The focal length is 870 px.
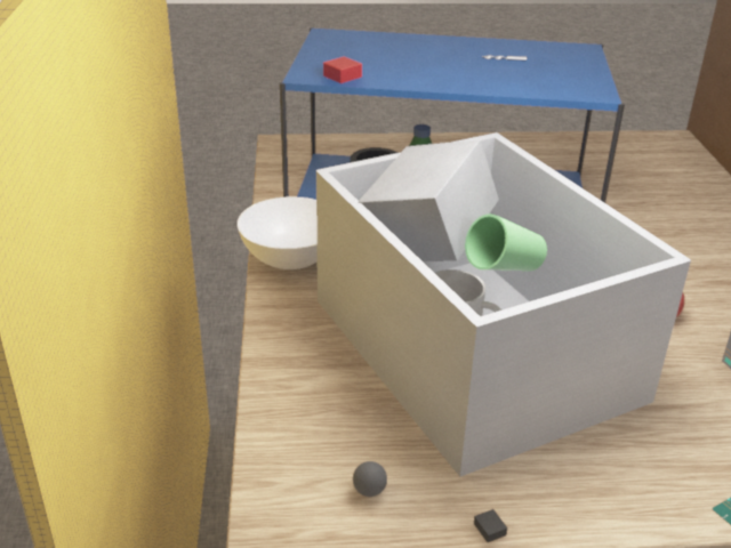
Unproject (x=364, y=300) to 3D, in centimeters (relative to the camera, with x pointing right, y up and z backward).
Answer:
(-0.1, -3.6, -115.8)

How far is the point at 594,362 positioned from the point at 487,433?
156 millimetres

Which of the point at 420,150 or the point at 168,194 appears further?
the point at 168,194

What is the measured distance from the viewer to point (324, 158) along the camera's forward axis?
1713 millimetres

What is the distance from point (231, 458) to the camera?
7.185 feet

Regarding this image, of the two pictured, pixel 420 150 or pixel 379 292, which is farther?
pixel 420 150

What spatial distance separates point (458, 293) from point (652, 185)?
616 mm

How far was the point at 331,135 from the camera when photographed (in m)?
1.833

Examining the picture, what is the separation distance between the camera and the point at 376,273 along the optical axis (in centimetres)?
110.4

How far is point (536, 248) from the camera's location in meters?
1.117

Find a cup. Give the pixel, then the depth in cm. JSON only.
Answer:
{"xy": [491, 244], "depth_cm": 114.3}

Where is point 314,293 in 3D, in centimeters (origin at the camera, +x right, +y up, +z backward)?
(-7.8, -3.1, -134.0)

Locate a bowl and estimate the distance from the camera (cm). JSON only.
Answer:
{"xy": [281, 231], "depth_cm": 146.2}

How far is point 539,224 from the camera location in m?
1.258

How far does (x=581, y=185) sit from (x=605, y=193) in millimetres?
246

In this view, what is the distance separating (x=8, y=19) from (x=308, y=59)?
0.737 metres

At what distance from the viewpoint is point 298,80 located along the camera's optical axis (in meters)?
1.371

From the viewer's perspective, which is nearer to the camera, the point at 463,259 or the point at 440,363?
the point at 440,363

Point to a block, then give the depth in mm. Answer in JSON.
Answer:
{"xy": [490, 525], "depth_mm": 951}

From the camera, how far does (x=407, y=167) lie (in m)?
1.164
